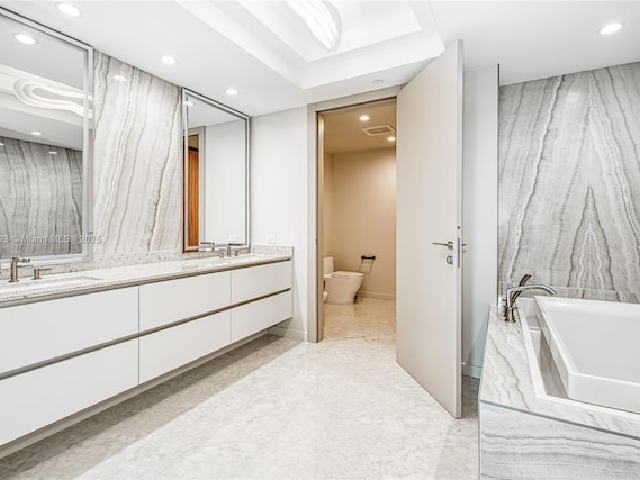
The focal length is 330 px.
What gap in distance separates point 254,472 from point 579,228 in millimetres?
2616

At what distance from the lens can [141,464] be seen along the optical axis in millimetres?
1529

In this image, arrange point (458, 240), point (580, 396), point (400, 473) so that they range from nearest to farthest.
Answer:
point (580, 396) < point (400, 473) < point (458, 240)

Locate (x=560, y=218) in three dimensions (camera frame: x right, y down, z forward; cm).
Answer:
(177, -16, 247)

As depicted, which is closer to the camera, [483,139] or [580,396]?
[580,396]

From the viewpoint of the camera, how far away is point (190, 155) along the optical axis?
2.84 m

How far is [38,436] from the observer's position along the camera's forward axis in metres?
1.63

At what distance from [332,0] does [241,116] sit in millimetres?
1489

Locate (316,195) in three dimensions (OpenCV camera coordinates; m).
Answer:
(-0.03, -0.42, 3.14)

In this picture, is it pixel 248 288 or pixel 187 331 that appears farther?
pixel 248 288

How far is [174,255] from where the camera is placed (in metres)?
2.70

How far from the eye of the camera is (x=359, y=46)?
240cm

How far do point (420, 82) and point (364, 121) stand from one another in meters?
1.63

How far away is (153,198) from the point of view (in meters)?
2.50

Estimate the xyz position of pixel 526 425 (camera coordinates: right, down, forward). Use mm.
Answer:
(674, 604, 1093)

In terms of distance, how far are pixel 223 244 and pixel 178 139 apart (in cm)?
101

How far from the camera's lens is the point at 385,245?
5.13 m

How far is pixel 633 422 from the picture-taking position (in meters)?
1.01

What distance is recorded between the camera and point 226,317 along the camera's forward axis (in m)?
2.47

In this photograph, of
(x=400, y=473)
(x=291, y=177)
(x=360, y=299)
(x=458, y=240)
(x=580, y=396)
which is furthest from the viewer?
(x=360, y=299)

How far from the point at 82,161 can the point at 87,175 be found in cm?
9

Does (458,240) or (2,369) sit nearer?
(2,369)

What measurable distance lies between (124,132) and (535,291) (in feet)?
10.5
